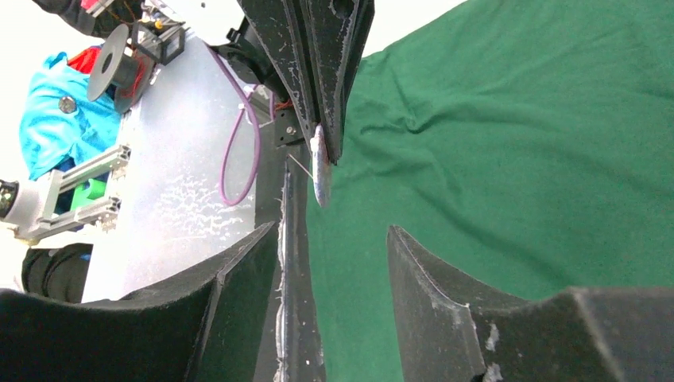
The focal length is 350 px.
camera-to-spot at (360,249) distance (cm):
39.1
lens-to-spot at (352,150) distance (cm):
40.8
the spot at (214,277) distance to camera (cm):
8.6
